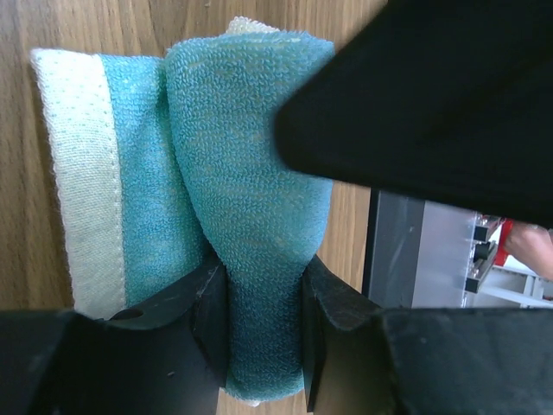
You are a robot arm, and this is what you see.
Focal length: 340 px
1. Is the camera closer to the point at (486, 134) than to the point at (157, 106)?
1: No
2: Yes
2
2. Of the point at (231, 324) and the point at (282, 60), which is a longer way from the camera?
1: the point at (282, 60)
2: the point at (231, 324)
2
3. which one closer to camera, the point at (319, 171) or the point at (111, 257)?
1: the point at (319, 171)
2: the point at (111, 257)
1
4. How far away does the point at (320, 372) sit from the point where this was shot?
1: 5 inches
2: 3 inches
2
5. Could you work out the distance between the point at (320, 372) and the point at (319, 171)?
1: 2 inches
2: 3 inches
1
